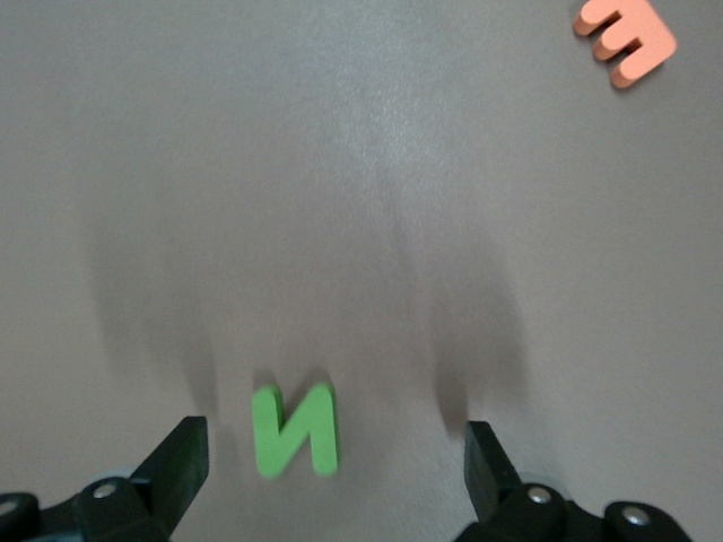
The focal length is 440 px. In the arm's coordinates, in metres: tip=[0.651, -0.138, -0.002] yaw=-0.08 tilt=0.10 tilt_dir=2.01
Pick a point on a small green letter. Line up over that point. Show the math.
Small green letter: pixel (279, 439)
Going straight down, the gripper lands at: (337, 441)
Gap right in the image ≈ -0.021 m
Gap up in the image ≈ 0.002 m
Image right, in the arm's axes = (cos(yaw), sin(yaw)) = (cos(-0.08), sin(-0.08)) = (0.997, -0.080)
Image up, in the arm's axes = (-sin(yaw), cos(yaw)) = (0.080, 0.997)
Move = gap right × image right + gap up × image up = -0.021 × (0.997, -0.080) + 0.002 × (0.080, 0.997) = (-0.021, 0.004) m
New position = tip + move = (0.651, -0.138) + (-0.021, 0.004) = (0.630, -0.134) m
Distance to move = √((-0.021)² + 0.004²) = 0.021 m
Lined up before moving (within 0.02 m)? 0.021 ≥ 0.02, so no
